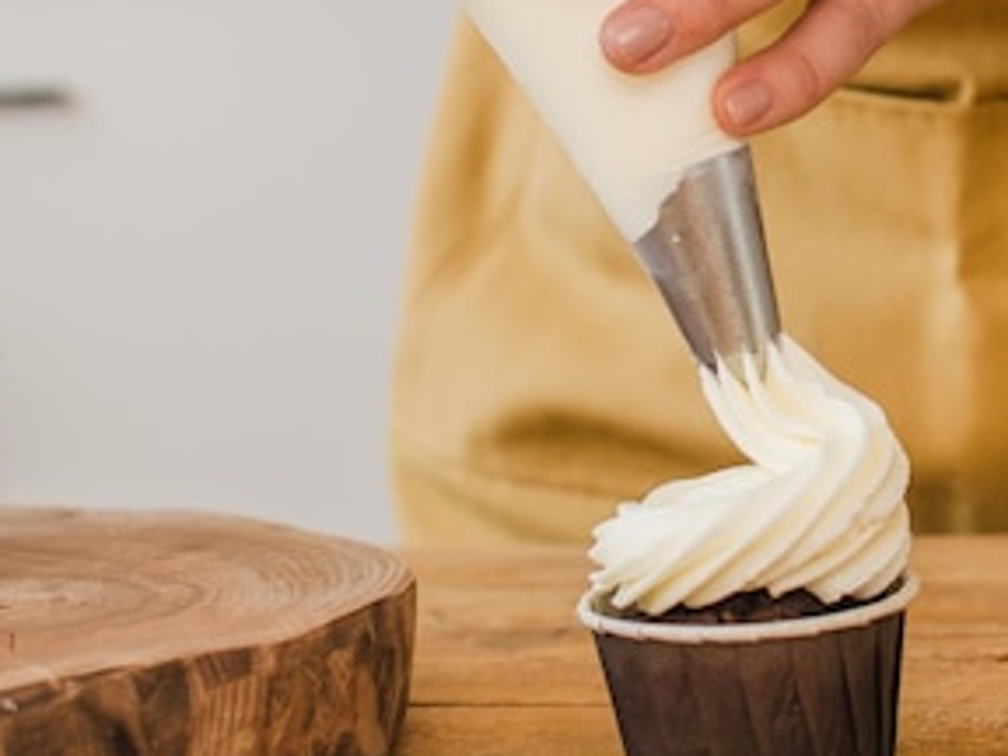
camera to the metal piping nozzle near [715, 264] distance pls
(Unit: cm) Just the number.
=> 81.2
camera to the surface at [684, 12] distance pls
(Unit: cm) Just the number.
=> 79.3
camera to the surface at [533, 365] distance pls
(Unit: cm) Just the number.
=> 107.1
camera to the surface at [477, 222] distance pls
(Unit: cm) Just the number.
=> 111.2
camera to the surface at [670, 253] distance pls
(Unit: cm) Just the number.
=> 80.9
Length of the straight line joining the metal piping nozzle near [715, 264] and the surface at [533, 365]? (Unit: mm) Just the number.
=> 265
